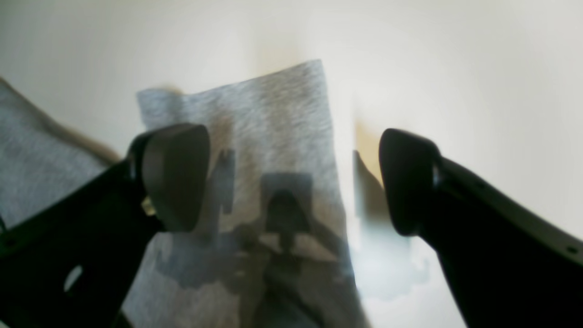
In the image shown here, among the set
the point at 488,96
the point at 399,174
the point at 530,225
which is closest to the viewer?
the point at 530,225

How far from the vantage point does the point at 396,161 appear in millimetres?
84

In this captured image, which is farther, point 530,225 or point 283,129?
point 283,129

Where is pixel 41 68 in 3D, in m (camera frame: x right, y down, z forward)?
(-0.220, -0.084, 0.216)

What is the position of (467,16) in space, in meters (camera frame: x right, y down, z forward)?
(0.118, -0.100, 0.167)

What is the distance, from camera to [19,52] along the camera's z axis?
0.220 meters

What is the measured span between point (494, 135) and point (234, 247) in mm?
193

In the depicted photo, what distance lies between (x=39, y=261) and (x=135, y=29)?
0.219m

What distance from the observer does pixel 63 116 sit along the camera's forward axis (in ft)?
0.691

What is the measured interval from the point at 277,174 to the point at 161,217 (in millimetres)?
110

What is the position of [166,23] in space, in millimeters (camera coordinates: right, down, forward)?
(-101, -113, 200)

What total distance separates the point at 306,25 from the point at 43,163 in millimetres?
243

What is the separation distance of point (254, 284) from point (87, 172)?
0.158 meters

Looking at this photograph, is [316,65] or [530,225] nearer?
[530,225]

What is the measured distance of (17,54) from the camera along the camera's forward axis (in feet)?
0.723

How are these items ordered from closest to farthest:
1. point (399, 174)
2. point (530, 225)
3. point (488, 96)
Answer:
point (530, 225) < point (399, 174) < point (488, 96)

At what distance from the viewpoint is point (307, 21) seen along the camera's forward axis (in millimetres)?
183

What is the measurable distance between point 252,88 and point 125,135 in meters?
0.111

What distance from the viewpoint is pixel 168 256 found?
189mm

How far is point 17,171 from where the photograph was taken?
21.2 cm

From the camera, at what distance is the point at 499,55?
0.536 feet

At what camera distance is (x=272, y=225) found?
0.179 meters
